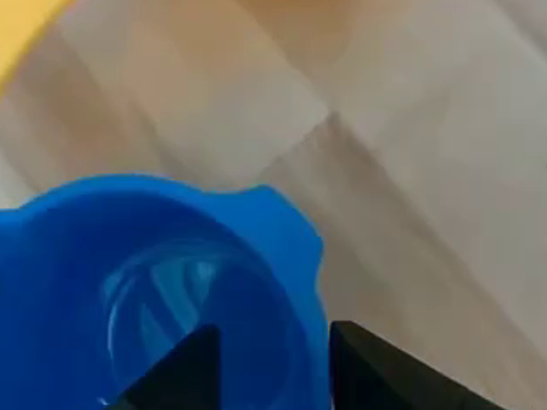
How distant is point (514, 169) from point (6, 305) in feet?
0.386

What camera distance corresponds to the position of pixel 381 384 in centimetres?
7.9

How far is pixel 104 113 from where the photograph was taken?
157 millimetres

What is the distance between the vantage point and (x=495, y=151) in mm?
136

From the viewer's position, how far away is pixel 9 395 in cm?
11.8

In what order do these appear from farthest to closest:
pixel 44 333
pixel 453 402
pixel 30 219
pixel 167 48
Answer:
pixel 167 48 > pixel 44 333 > pixel 30 219 > pixel 453 402

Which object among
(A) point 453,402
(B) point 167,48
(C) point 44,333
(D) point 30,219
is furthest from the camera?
(B) point 167,48

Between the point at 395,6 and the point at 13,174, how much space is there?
0.113 metres

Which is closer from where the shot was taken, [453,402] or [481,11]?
[453,402]

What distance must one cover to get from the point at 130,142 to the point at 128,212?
4.2cm

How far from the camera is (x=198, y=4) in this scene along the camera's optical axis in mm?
153

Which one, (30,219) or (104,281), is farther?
(104,281)

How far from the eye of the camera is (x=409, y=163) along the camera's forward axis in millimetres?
140

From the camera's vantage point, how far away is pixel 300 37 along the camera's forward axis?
147 millimetres

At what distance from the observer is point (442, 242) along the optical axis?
0.137 metres

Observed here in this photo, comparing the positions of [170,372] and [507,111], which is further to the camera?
[507,111]

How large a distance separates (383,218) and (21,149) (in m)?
0.104

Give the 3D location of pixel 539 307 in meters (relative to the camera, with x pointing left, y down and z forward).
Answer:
(-0.060, 0.023, 0.132)

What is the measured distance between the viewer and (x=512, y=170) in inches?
5.33

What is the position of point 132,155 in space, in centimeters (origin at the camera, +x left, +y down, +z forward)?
(3.9, -1.4, 15.4)

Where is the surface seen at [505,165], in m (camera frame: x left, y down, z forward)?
(-0.053, -0.009, 0.136)

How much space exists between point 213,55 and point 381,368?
0.098 m

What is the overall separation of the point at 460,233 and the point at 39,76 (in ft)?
0.400
